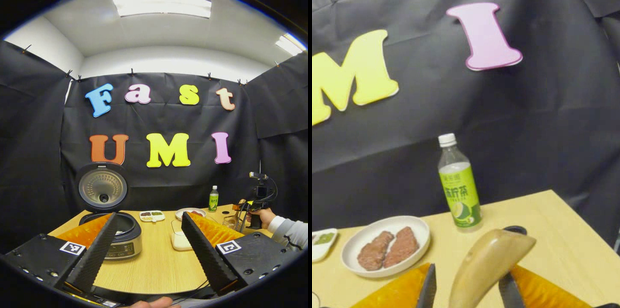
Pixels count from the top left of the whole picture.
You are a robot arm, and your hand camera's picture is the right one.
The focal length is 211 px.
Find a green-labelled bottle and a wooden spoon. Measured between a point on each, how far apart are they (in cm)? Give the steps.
Green-labelled bottle: pixel (458, 183), depth ~ 36.7 cm
Wooden spoon: pixel (472, 284), depth ~ 10.1 cm
Offset in the image plane ~ 6.1 cm
Depth offset = 36.7 - 10.1 = 26.6 cm
Total distance = sqrt(offset in the image plane**2 + depth offset**2) = sqrt(6.1**2 + 26.6**2) = 27.3 cm
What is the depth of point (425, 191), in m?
0.622
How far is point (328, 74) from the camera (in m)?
0.478
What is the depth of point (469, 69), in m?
0.493
